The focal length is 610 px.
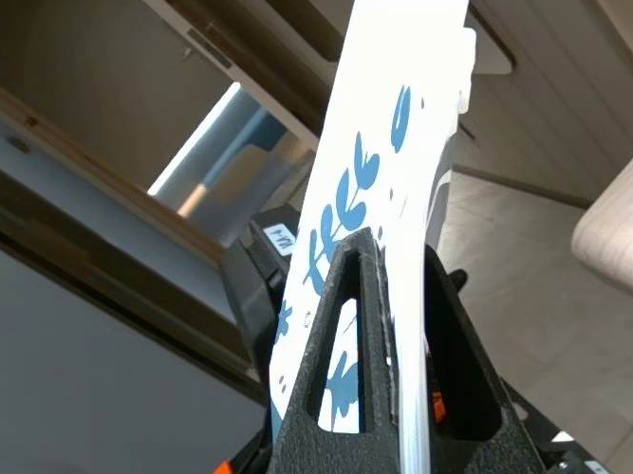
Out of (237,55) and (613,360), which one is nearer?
(613,360)

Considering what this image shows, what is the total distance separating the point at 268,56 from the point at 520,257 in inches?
53.14

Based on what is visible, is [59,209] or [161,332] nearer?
[161,332]

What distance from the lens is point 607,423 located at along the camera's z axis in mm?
1367

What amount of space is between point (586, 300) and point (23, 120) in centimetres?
241.5

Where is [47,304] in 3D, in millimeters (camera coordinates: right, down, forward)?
(-580, 147, 1339)

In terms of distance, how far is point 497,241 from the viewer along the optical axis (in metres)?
2.074

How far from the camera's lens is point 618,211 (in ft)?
2.157

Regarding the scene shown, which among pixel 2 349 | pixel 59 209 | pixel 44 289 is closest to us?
pixel 2 349

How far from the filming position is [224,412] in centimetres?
151.4

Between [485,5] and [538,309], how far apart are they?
897 millimetres

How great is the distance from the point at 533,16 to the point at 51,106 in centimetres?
249.7

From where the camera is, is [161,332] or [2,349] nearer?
[2,349]

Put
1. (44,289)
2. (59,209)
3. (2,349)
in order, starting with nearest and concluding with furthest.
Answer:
(2,349) < (44,289) < (59,209)

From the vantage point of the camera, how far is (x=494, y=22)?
126.9 cm

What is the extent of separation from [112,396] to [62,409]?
6.41 inches

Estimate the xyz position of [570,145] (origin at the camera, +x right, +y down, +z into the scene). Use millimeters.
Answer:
(624, -224, 1511)

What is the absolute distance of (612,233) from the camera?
645 mm

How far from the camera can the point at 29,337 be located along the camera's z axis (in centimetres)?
115.8

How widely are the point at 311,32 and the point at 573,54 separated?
144.1 cm

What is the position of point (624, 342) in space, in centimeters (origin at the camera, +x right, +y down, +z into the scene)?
(75.7, 25.9, 148.2)

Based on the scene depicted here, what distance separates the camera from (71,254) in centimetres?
164.9

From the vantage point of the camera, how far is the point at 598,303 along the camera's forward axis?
63.61 inches
